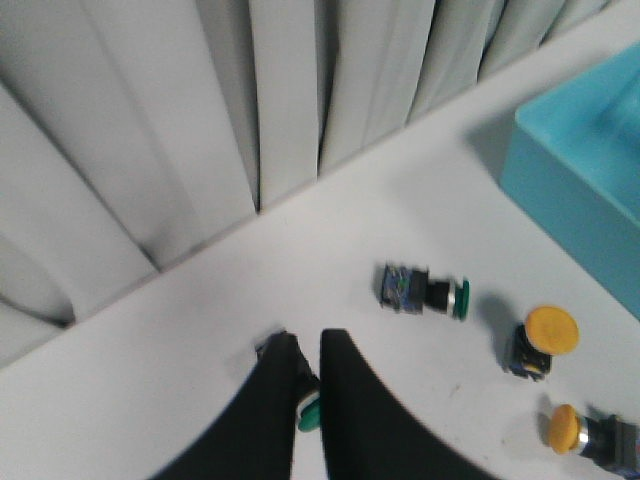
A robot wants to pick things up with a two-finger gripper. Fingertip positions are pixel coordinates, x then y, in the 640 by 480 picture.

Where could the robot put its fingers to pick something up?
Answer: [[510, 312], [571, 370]]

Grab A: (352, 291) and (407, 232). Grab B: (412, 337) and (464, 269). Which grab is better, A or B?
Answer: B

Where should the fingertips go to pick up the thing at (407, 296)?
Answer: [[413, 326], [431, 269]]

